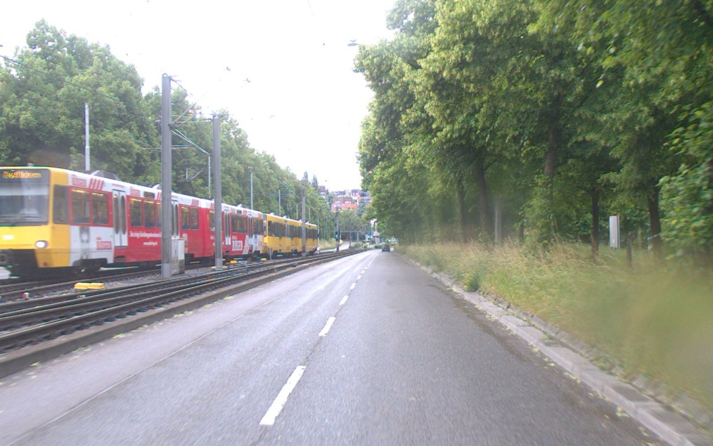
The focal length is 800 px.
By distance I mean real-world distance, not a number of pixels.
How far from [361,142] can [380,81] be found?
462 inches

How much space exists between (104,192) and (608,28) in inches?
901

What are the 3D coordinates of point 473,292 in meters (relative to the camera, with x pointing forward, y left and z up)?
(20.58, -3.01, -1.72)

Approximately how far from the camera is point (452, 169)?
30.1 meters

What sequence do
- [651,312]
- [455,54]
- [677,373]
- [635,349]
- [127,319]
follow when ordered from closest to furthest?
[677,373] < [635,349] < [651,312] < [127,319] < [455,54]

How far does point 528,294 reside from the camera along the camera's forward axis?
1476 cm

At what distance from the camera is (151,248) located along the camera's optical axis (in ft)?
113

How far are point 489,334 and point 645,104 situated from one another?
301 inches

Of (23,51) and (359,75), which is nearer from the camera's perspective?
(359,75)

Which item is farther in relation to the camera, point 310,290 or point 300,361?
point 310,290

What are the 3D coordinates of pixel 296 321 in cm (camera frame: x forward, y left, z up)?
(1470, 109, -170)

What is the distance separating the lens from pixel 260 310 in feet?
55.0

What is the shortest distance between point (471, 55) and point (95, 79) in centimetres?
5248

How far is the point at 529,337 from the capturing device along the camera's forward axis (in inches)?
477

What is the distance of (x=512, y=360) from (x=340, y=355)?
2207mm

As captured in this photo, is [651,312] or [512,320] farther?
[512,320]

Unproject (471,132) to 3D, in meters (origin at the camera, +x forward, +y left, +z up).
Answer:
(25.88, -3.72, 2.79)

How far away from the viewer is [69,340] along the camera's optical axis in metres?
10.7

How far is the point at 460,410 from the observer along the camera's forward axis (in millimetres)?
7080

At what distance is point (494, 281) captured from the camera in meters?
18.4

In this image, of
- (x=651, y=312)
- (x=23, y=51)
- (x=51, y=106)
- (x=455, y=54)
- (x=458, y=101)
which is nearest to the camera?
(x=651, y=312)

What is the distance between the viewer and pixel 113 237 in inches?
1186

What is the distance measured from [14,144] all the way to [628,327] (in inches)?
2405
